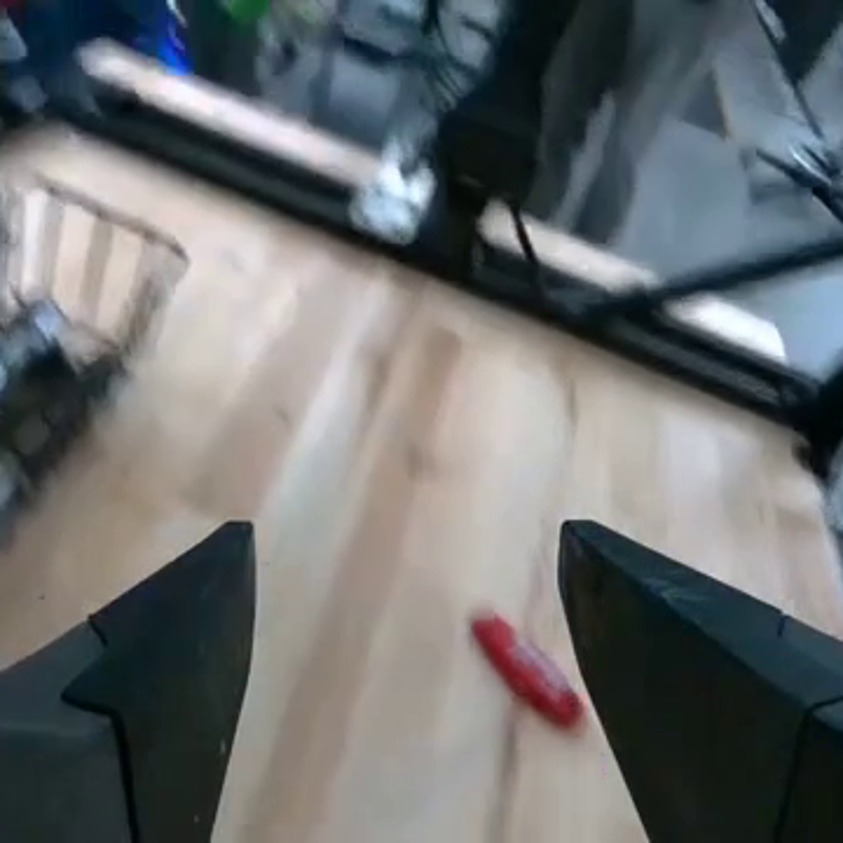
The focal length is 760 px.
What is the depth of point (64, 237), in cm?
56.5
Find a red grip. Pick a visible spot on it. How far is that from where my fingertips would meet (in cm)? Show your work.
Where the fingertips would meet: at (419, 560), depth ≈ 11.0 cm
Red grip: at (523, 666), depth ≈ 40.6 cm
Forward = object depth - fingertip depth = 40.6 - 11.0 = 29.6 cm
Right of the fingertips ≈ 8.3 cm
Down from the fingertips ≈ 10.9 cm
Total distance = √(forward² + right² + down²) = √(29.6² + 8.3² + 10.9²) = 32.6 cm
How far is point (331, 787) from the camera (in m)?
0.35
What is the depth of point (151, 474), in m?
0.44
